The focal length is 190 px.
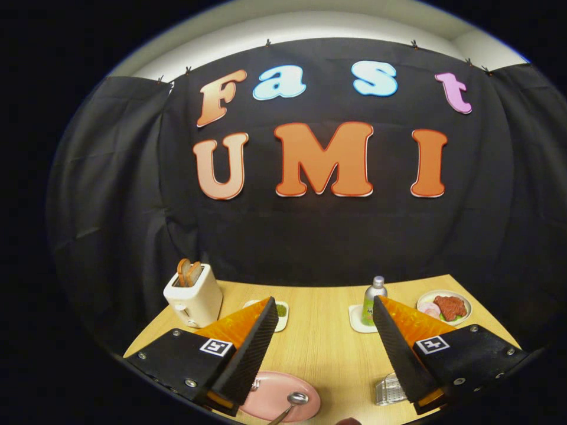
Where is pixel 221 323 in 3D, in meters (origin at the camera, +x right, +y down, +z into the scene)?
(-0.044, 0.078, 0.100)

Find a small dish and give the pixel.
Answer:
(280, 315)

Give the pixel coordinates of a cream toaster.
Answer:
(193,296)

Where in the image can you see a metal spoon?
(292,402)

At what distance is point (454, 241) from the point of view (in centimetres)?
59.0

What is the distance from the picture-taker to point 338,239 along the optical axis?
0.733 meters

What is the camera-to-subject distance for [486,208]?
49.8cm

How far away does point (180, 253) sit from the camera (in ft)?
3.194

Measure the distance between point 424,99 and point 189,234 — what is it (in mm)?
1326

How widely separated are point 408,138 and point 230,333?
0.773 metres

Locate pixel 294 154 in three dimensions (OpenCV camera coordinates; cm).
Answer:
(3.3, -24.7, 69.0)

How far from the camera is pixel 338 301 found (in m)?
0.582

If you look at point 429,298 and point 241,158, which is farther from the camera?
point 241,158

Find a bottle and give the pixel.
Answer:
[369, 310]

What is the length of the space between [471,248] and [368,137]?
2.484 feet

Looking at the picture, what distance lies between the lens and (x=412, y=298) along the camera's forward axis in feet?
1.641

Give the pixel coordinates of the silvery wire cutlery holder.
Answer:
(388, 391)

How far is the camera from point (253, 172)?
0.761 metres

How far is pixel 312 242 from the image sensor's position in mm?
768

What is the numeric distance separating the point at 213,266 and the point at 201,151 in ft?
2.225

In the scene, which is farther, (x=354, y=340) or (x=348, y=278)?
(x=348, y=278)
